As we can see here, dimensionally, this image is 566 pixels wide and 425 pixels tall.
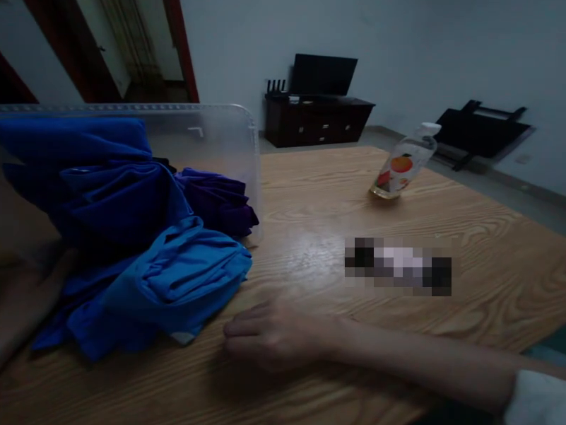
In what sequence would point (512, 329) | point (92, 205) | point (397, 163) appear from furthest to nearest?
point (397, 163) → point (512, 329) → point (92, 205)

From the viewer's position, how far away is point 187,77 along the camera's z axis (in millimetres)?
1973

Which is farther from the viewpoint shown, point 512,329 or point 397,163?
point 397,163

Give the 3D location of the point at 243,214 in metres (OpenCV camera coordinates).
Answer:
(-0.064, 0.004, 0.353)

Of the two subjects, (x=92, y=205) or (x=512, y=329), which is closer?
(x=92, y=205)

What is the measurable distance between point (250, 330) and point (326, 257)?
214 millimetres

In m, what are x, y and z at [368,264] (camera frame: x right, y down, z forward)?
(0.150, 0.120, 0.386)

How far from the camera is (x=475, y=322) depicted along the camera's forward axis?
335 millimetres

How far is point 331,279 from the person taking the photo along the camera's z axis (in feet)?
1.23

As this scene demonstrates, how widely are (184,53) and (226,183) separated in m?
2.46

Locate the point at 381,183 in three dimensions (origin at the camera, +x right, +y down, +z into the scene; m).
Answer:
(0.253, -0.099, 0.560)

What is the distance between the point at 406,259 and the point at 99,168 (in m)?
0.47

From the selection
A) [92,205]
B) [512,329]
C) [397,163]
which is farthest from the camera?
[397,163]

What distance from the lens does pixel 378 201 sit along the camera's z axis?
0.57 meters

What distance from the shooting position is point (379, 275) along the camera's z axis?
0.39m

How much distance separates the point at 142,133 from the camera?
0.27 m

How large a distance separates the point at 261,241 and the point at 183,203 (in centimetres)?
19.4

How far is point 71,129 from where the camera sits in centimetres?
23.0

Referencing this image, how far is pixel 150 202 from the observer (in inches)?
11.44

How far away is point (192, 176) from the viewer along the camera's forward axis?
1.149ft

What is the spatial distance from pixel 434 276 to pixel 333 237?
185 millimetres

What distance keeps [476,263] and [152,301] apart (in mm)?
538
